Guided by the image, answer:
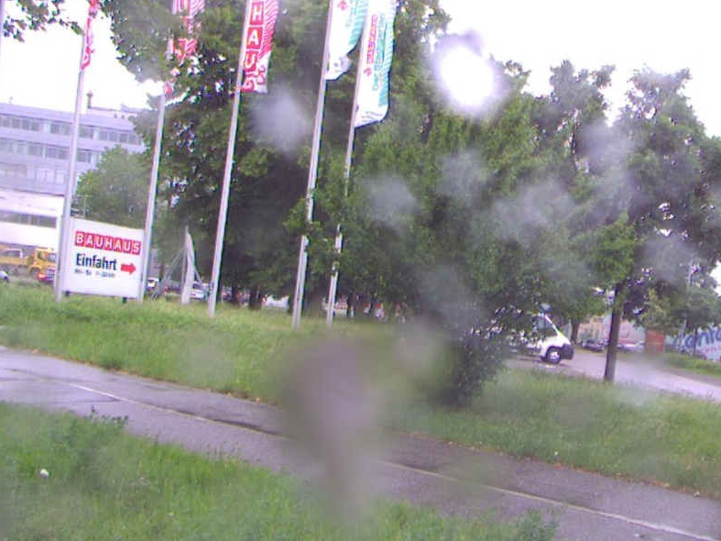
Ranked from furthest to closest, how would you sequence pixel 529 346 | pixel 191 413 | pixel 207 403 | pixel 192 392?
pixel 529 346
pixel 192 392
pixel 207 403
pixel 191 413

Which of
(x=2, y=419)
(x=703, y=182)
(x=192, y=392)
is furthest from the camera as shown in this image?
(x=703, y=182)

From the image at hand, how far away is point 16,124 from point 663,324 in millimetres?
67099

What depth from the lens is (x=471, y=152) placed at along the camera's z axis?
12.5 metres

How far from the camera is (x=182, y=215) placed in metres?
54.4

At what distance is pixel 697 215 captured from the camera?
1773 cm

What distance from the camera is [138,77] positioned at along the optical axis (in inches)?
334

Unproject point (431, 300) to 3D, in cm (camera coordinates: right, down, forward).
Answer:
(99, 40, 1255)

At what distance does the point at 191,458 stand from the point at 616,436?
21.1 ft

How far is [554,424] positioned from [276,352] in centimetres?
723

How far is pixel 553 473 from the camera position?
9391mm

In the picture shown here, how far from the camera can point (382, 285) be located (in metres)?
12.9

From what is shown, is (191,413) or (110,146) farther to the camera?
(191,413)

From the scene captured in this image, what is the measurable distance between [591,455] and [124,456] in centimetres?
527

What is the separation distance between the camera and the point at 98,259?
1093 inches

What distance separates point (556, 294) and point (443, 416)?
8.19 ft

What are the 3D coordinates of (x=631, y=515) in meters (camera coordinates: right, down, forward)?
(2.34, 2.05, 7.48)

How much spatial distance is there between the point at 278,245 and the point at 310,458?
4131cm

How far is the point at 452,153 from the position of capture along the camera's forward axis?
38.4 feet

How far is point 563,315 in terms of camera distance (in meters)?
12.6

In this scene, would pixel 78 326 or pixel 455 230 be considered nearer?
pixel 455 230

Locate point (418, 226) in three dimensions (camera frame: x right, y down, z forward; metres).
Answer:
(0.85, -0.59, 13.02)

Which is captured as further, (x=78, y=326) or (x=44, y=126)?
(x=78, y=326)
